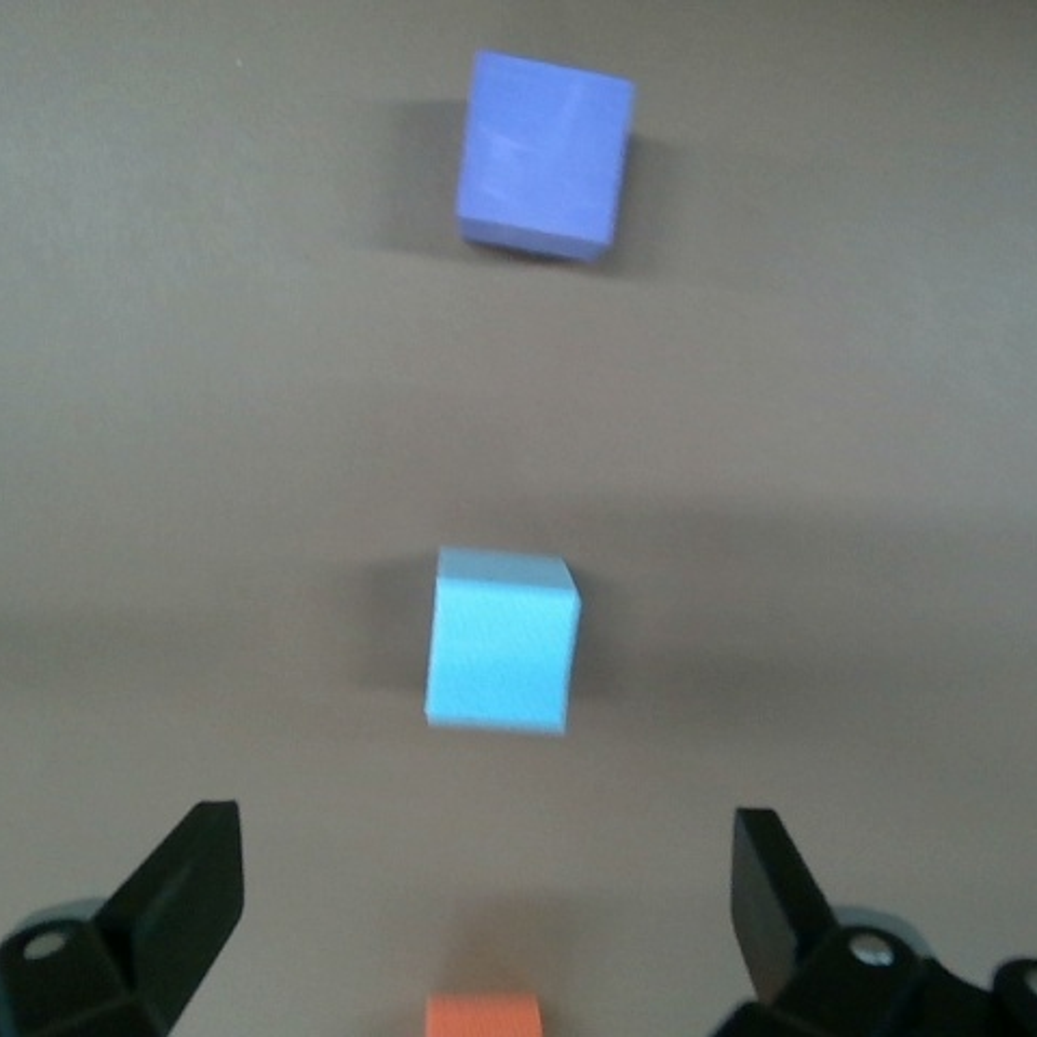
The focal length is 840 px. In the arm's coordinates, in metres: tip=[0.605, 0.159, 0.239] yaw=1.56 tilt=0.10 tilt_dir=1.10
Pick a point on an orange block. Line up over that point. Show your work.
Orange block: at (474, 1005)
Where the gripper would land: (481, 599)
Error right in the picture ≈ -0.009 m
Error up in the picture ≈ -0.243 m
Picture right, in the arm's axes = (cos(yaw), sin(yaw)) = (cos(1.56), sin(1.56)) = (0.011, 1.000)
Picture up, in the arm's axes = (-sin(yaw), cos(yaw)) = (-1.000, 0.011)
Move = error right × picture right + error up × picture up = -0.009 × (0.011, 1.000) + (-0.243) × (-1.000, 0.011) = (0.243, -0.012) m
Goal = tip + move = (0.605, 0.159) + (0.243, -0.012) = (0.848, 0.147) m
Length of the move = √(0.243² + (-0.012)²) = 0.243 m
Lined up already (within 0.02 m)? 0.243 ≥ 0.02, so no
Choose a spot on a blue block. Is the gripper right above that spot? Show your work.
Blue block: at (547, 130)
Where the gripper would land: (481, 599)
Error right in the picture ≈ 0.030 m
Error up in the picture ≈ 0.181 m
Picture right, in the arm's axes = (cos(yaw), sin(yaw)) = (cos(1.56), sin(1.56)) = (0.011, 1.000)
Picture up, in the arm's axes = (-sin(yaw), cos(yaw)) = (-1.000, 0.011)
Move = error right × picture right + error up × picture up = 0.030 × (0.011, 1.000) + 0.181 × (-1.000, 0.011) = (-0.181, 0.032) m
Goal = tip + move = (0.605, 0.159) + (-0.181, 0.032) = (0.424, 0.191) m
Length of the move = √((-0.181)² + 0.032²) = 0.184 m
Lined up (within 0.02 m)? 0.184 ≥ 0.02, so no
